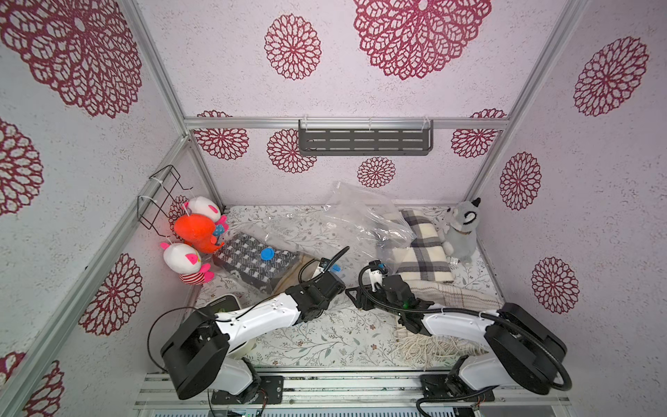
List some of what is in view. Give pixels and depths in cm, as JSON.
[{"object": "grey plush husky toy", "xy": [455, 239], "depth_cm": 98.7}]
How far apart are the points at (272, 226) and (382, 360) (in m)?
0.702
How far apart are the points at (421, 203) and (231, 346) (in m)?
1.084
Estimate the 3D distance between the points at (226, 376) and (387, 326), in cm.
52.8
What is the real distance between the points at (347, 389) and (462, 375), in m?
0.327
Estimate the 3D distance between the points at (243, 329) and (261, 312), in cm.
5.5
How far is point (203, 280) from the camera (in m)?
0.913
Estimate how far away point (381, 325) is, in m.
0.881
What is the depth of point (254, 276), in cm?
93.3
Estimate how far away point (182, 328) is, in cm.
45.2
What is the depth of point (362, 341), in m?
0.848
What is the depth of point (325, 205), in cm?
105.4
